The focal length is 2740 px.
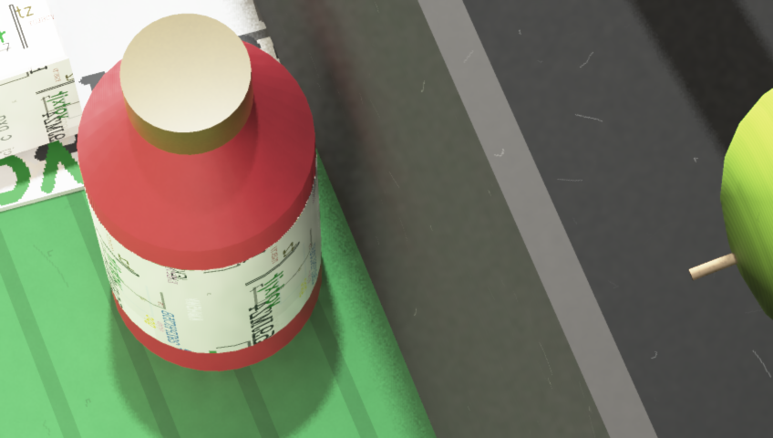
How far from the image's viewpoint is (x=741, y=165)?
570 millimetres

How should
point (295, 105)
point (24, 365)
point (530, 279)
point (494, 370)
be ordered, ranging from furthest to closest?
point (24, 365), point (295, 105), point (494, 370), point (530, 279)

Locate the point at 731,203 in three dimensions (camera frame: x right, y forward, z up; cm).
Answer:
(7.2, 57.4, 0.3)

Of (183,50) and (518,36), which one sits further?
(518,36)

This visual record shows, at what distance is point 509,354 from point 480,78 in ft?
0.24

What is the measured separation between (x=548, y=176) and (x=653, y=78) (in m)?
0.04

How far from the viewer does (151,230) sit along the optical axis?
2.136 feet

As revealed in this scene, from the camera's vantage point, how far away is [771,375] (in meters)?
0.73

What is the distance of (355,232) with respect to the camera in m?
0.74

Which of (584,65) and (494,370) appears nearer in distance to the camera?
(494,370)

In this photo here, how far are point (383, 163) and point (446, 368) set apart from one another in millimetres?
54

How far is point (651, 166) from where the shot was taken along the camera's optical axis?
2.467 ft

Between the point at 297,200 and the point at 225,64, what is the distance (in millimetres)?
47

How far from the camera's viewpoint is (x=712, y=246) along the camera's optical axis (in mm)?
743

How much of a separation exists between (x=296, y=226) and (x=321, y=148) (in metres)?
0.08

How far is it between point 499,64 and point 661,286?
0.257 feet

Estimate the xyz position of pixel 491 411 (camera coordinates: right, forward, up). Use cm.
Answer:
(2.4, 62.0, -4.4)

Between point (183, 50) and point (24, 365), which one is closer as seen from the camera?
point (183, 50)

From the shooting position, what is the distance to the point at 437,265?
2.041ft

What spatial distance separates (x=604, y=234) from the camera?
744 mm

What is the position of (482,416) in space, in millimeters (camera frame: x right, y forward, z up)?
(22, 635, -46)

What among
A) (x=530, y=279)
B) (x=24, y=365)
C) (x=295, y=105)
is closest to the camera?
(x=530, y=279)

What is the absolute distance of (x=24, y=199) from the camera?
0.75 m
